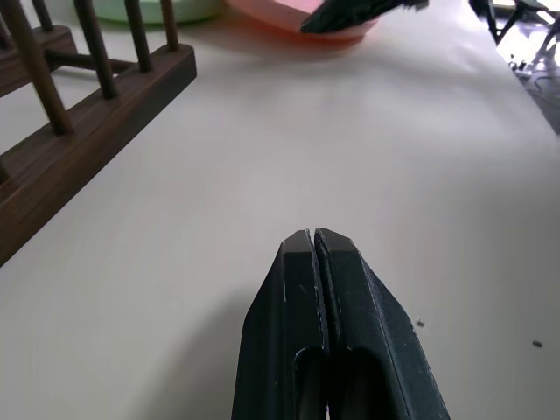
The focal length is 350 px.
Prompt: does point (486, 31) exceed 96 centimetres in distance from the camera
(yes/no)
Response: no

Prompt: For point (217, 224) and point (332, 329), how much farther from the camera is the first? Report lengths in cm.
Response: around 8.8 centimetres

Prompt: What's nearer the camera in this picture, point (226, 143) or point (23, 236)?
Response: point (23, 236)

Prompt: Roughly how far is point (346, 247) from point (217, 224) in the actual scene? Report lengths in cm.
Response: around 8.1 centimetres

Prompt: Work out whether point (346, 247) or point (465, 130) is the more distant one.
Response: point (465, 130)

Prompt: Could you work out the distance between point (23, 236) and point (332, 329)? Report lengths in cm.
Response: around 13.0 centimetres

